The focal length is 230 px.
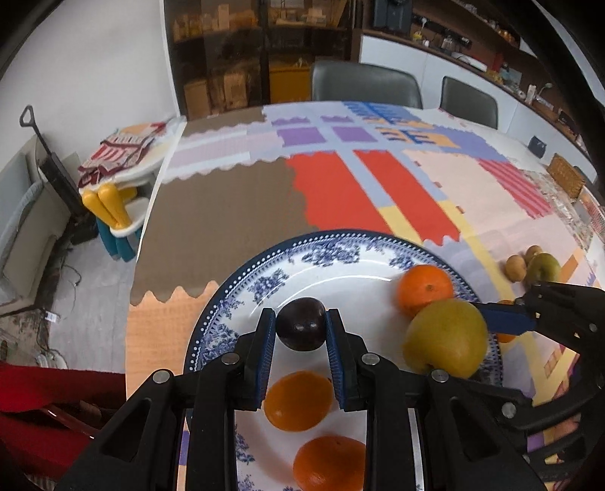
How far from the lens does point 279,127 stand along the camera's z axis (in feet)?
1.131

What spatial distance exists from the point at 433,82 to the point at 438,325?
54.56 inches

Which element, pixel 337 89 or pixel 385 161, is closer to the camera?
pixel 385 161

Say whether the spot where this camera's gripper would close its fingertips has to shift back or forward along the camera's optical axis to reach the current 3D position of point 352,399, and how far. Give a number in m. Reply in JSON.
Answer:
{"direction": "back", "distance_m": 0.067}

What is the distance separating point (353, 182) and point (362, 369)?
0.215 m

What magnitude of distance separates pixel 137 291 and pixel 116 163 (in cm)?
102.9

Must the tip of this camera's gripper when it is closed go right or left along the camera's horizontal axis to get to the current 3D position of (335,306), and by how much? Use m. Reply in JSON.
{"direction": "right", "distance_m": 0.024}

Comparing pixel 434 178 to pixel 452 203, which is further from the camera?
pixel 434 178

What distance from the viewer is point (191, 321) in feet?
0.477

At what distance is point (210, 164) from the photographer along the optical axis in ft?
0.890

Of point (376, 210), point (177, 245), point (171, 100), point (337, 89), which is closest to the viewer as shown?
point (177, 245)

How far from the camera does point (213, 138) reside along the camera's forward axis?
1.065ft

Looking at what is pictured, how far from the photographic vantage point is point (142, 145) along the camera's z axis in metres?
0.821

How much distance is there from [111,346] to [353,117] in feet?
4.144

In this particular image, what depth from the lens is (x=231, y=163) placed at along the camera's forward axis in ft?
0.888

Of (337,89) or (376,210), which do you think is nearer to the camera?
(376,210)

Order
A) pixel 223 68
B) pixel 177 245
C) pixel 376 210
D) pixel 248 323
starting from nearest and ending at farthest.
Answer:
pixel 248 323, pixel 177 245, pixel 376 210, pixel 223 68

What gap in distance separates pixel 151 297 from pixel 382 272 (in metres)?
0.179

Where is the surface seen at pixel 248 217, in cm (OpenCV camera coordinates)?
(-4.8, -3.7, 21.0)

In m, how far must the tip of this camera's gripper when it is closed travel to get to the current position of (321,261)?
0.052

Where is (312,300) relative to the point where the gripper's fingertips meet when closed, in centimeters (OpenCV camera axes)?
(0.7, -1.2, -1.0)

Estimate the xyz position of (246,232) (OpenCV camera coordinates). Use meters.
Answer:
(-0.047, -0.022, 0.198)

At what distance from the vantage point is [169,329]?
140 millimetres

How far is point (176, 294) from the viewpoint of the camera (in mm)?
157

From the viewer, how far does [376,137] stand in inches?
12.95

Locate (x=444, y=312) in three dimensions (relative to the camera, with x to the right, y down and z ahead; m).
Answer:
(0.072, 0.027, 0.097)

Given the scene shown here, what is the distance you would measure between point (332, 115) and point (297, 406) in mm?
460
